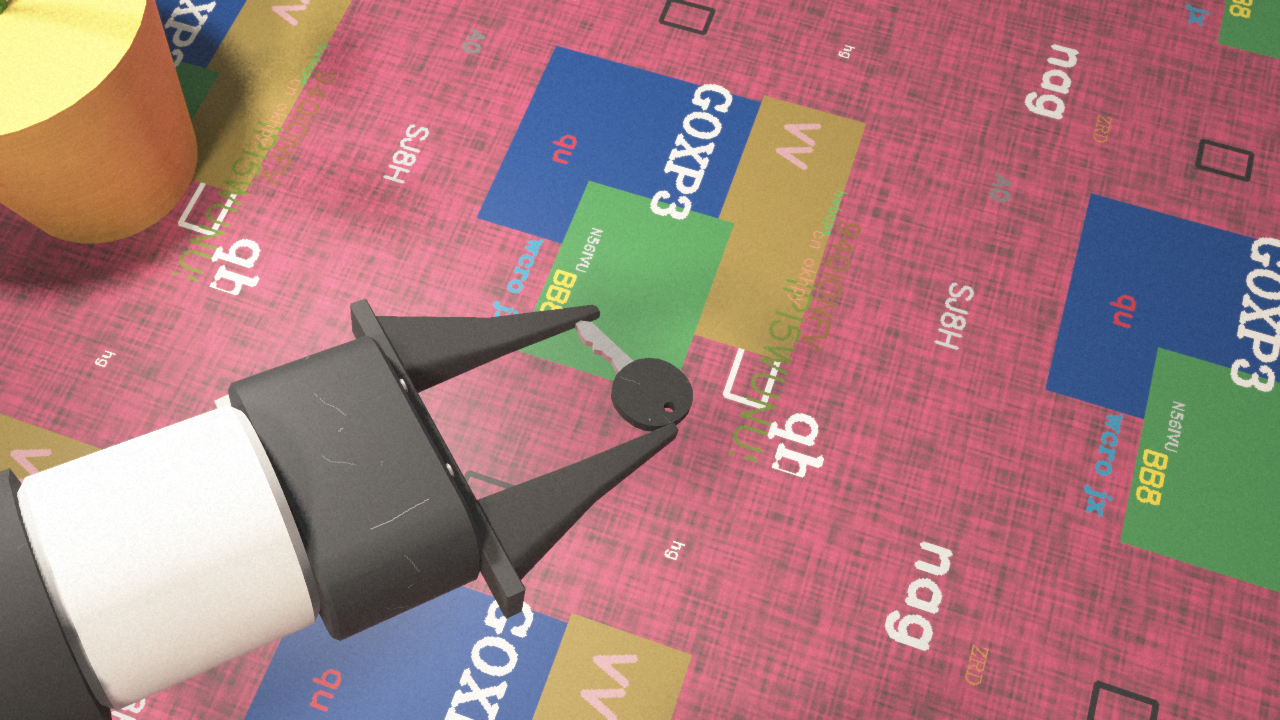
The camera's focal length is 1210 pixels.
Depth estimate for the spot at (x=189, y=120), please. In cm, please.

Approx. 65.5 centimetres

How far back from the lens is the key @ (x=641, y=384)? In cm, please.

Approx. 41.0 centimetres

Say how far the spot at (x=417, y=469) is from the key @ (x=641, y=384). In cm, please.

Approx. 8.7 centimetres

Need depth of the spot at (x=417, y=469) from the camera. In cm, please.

Approx. 35.9 centimetres

